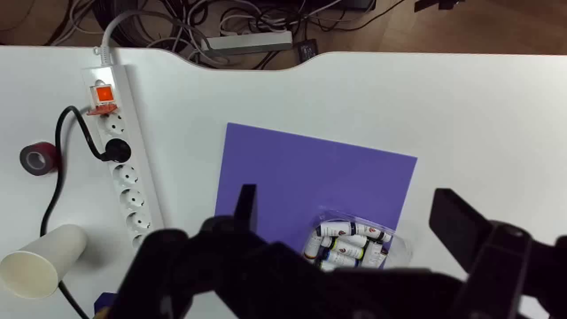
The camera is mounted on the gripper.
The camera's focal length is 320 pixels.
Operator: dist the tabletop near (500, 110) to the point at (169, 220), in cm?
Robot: Best guess: 59.1 cm.
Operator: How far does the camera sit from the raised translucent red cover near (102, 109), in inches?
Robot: Close to 18.7 in.
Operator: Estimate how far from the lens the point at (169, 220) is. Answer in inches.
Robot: The camera is 23.0 in from the point at (169, 220).
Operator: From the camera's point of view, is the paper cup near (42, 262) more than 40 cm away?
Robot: yes
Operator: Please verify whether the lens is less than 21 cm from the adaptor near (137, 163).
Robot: no
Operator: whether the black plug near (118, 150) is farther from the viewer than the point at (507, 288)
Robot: yes
